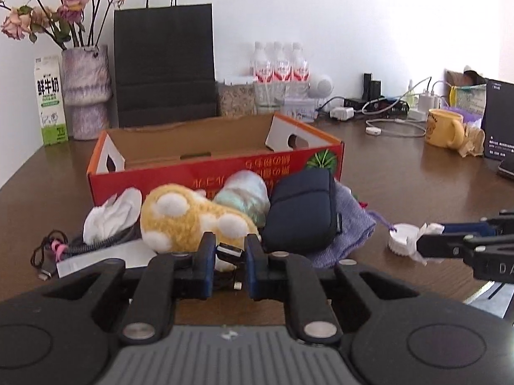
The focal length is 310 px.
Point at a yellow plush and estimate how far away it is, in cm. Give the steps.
Location: (176, 215)
Opposite edges: (140, 219), (246, 216)
Size in the image = sqrt((246 - 140)^2 + (219 - 216)^2) = 106 px
Actual size ≈ 8.9 cm
Distance from the camera = focal length * actual size / size in the image = 310 * 8.9 / 106 = 26.0 cm
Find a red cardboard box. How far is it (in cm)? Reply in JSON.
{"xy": [252, 140], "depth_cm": 60.7}
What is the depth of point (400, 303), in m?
0.06
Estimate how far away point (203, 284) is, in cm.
9.1
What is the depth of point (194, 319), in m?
0.22
